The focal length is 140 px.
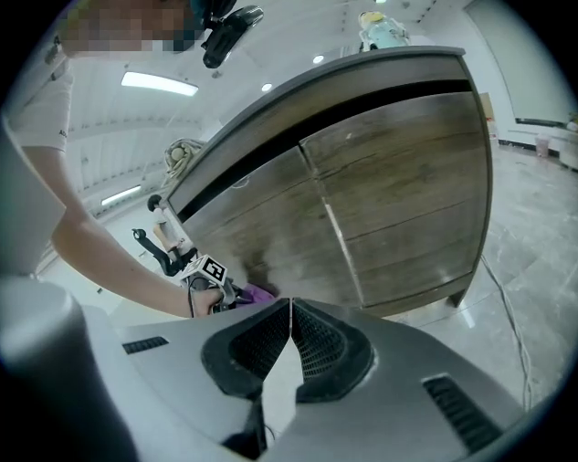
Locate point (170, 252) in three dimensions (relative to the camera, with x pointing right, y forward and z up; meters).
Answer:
(-1.568, 1.492, -0.280)

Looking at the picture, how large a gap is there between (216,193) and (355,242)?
1.002 ft

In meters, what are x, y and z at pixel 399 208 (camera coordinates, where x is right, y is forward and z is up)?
(0.196, 0.206, 0.040)

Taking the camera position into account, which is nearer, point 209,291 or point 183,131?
point 209,291

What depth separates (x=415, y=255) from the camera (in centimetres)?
23.6

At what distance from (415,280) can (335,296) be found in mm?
215

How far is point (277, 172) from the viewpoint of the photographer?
22.7 centimetres

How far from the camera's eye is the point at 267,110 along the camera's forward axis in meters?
0.176

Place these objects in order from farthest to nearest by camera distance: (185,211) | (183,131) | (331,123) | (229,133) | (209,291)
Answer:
(183,131), (185,211), (209,291), (229,133), (331,123)

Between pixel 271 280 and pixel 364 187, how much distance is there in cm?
31.4

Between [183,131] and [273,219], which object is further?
[183,131]

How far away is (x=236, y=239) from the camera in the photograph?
31.8 centimetres

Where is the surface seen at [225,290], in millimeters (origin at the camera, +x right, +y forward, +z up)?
(-140, 273, -131)

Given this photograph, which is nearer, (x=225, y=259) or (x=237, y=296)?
(x=237, y=296)

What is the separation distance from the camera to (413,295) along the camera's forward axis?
0.287 metres

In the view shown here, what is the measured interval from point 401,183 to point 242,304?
44.5 centimetres

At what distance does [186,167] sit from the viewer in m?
0.246

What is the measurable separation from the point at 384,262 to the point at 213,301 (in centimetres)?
37.6

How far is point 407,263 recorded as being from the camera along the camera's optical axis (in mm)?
250

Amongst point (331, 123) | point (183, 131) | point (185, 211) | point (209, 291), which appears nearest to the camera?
point (331, 123)

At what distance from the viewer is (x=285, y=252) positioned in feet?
1.003

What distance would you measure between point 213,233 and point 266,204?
0.570 ft

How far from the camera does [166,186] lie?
3771 millimetres
